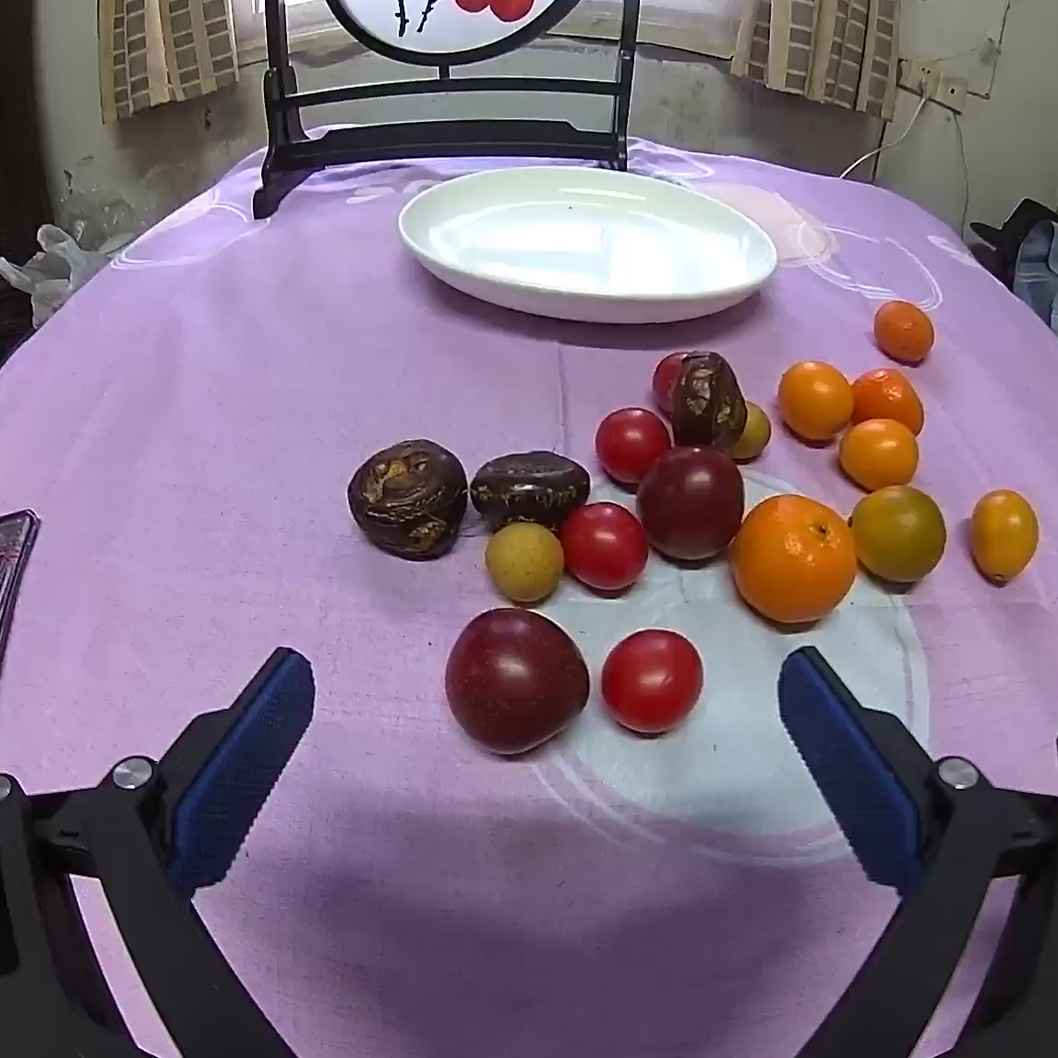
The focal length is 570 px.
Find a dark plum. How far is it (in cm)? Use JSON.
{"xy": [517, 679], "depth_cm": 13.7}
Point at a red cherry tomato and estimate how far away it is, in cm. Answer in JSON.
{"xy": [651, 679], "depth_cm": 15.0}
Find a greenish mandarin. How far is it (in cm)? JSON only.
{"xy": [899, 535], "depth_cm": 18.4}
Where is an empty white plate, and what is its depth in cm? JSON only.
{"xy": [462, 275], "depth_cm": 28.0}
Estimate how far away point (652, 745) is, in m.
0.157
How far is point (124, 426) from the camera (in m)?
0.238
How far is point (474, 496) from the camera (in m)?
0.198
